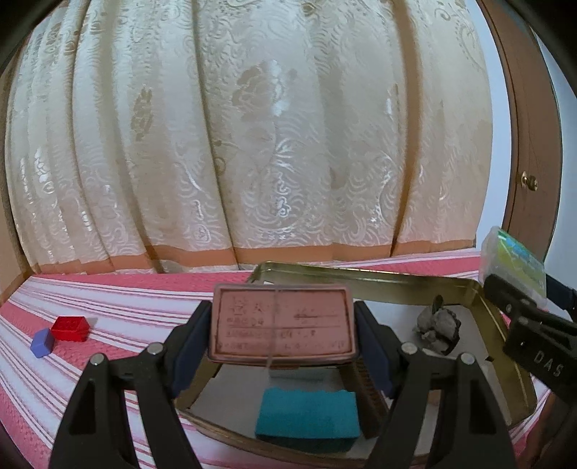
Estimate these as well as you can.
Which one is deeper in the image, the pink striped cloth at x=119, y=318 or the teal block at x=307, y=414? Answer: the pink striped cloth
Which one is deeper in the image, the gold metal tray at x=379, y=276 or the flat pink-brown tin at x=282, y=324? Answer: the gold metal tray
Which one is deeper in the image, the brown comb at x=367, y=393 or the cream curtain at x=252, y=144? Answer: the cream curtain
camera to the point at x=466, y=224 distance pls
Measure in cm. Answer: 35.2 centimetres
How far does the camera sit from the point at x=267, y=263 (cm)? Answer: 26.4 centimetres
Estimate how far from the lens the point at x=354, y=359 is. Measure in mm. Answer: 91 millimetres
